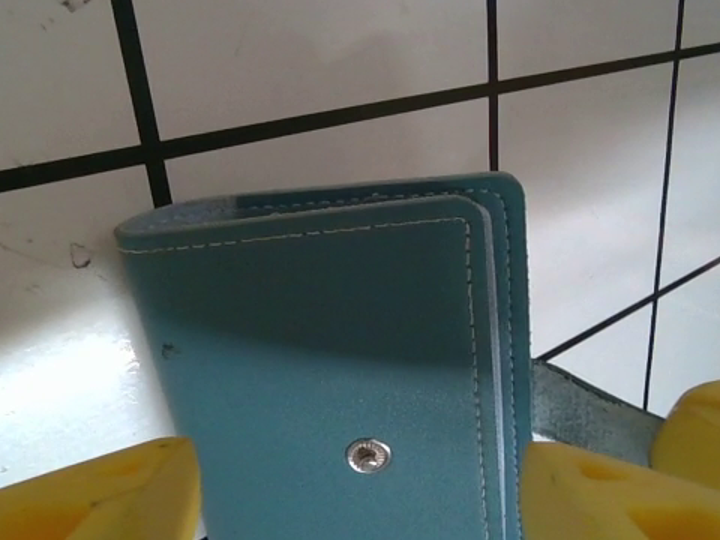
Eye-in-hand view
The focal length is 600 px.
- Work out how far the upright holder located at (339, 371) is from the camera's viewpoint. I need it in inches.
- Its depth is about 4.4 in.
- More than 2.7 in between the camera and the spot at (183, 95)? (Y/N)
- Y.
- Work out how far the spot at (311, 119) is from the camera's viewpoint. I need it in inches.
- About 5.5 in from the camera.
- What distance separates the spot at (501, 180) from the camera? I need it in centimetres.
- Depth: 10.7 cm.
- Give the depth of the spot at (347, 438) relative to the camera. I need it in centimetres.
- 11.8 cm from the camera.
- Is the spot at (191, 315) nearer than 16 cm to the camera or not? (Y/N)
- Y.
